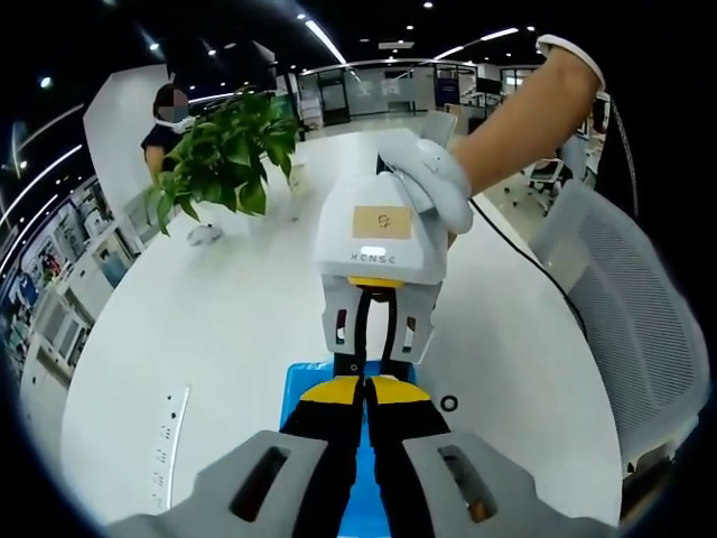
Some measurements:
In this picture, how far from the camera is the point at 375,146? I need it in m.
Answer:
1.026 meters, roughly.
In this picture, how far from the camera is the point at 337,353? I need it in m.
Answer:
0.171 meters, roughly.
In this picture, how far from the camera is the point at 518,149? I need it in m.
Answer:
0.164 meters, roughly.
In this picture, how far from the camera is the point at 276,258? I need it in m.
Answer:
0.441 meters, roughly.
